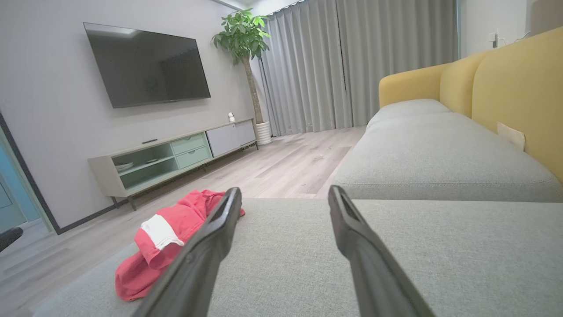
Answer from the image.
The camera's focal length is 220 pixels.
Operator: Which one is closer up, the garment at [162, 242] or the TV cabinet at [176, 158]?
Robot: the garment
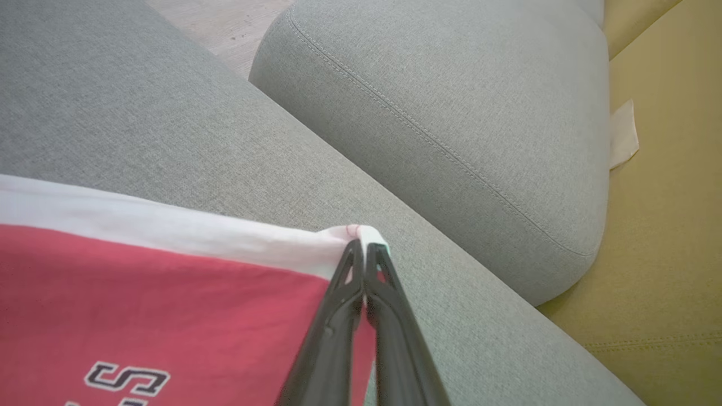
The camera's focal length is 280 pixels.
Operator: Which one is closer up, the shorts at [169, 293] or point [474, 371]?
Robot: the shorts at [169, 293]
